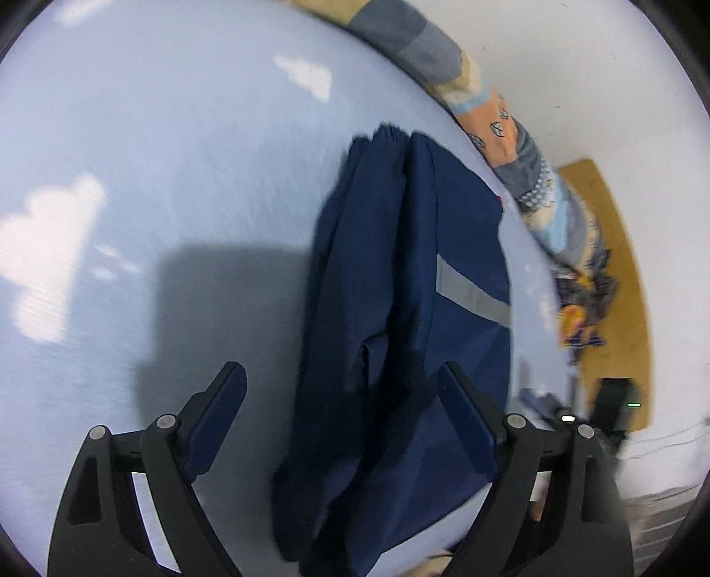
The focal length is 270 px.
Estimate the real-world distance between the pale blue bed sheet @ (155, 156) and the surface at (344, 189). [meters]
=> Straight line: 0.132 m.
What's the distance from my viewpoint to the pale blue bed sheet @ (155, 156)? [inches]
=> I'd estimate 4.7 in.
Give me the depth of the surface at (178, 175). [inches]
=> The camera is 5.0 in from the surface at (178, 175).
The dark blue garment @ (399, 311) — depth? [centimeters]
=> That's 15.9 cm.
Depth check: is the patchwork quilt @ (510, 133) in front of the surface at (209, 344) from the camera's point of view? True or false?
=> false
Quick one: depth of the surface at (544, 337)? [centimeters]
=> That's 49.1 cm.
